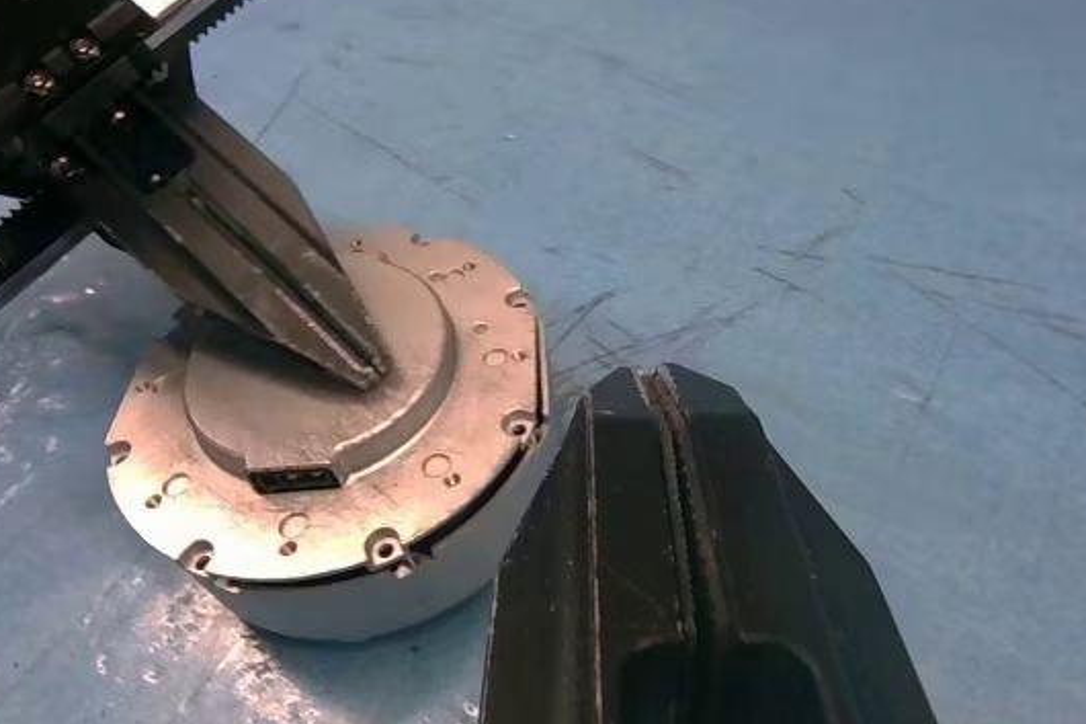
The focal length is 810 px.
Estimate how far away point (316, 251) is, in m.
0.163
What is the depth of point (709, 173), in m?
0.273
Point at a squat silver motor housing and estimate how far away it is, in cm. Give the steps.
Pixel: (341, 513)
Edges: (168, 555), (542, 333)
Size in pixels = sqrt((542 - 168)^2 + (555 - 333)^2) = 435 px
True size ≈ 8.5 cm
Depth = focal length * true size / size in pixels = 810 * 8.5 / 435 = 15.8 cm
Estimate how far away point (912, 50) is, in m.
0.310
